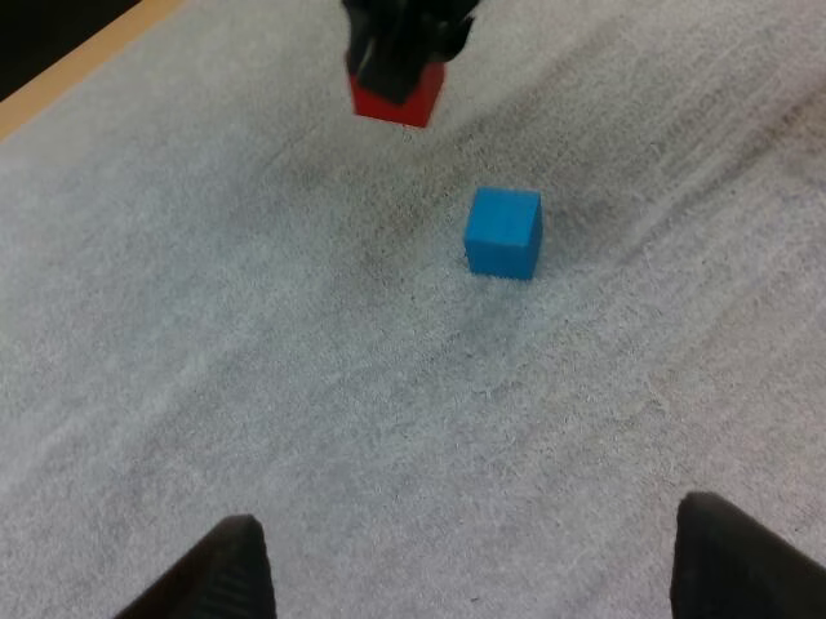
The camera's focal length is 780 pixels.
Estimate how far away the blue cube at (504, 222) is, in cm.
49.3
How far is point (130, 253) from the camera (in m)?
0.553
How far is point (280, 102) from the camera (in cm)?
59.8
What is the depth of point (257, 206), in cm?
55.5
